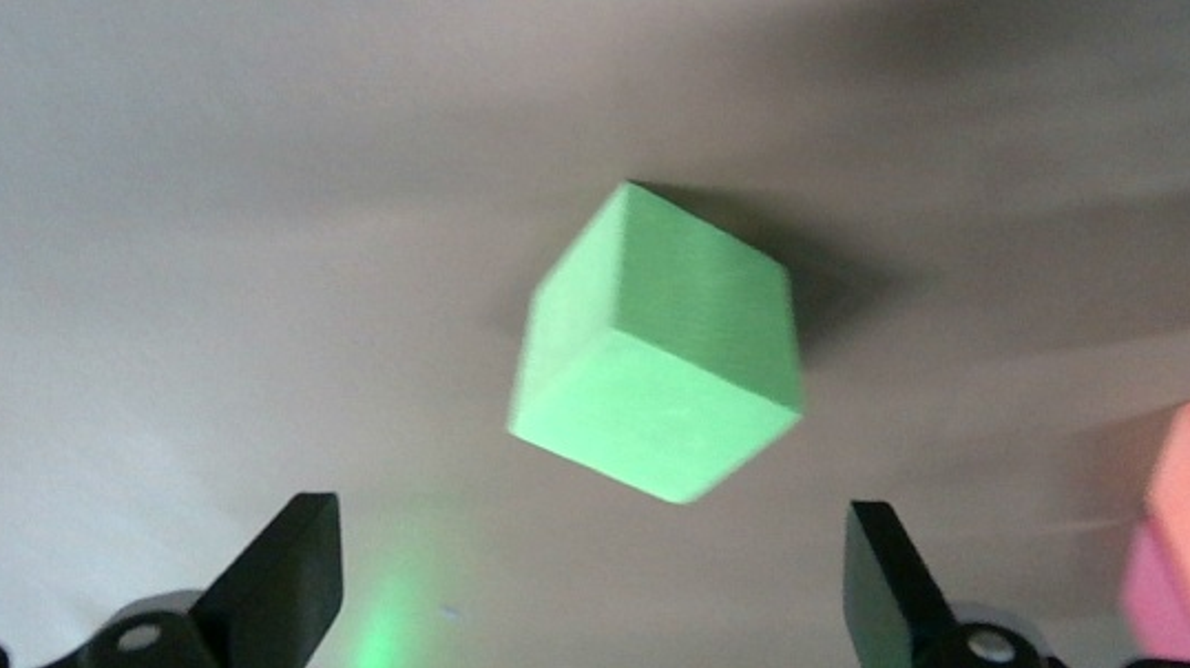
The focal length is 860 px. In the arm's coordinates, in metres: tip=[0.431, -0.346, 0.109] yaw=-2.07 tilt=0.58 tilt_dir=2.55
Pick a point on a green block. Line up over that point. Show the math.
Green block: at (658, 366)
Where the gripper would land: (623, 282)
Offset right in the image ≈ 0.010 m
Offset up in the image ≈ -0.016 m
Image right, in the arm's axes = (cos(yaw), sin(yaw)) = (cos(-2.07), sin(-2.07)) = (-0.479, -0.878)
Image up, in the arm's axes = (-sin(yaw), cos(yaw)) = (0.878, -0.479)
Move = offset right * image right + offset up * image up = 0.010 * (-0.479, -0.878) + (-0.016) * (0.878, -0.479) = (-0.019, -0.001) m
Goal = tip + move = (0.431, -0.346) + (-0.019, -0.001) = (0.412, -0.347) m
Length of the move = sqrt((-0.019)^2 + (-0.001)^2) = 0.019 m
Lined up before the move (within 0.02 m)? 0.019 < 0.02, so yes
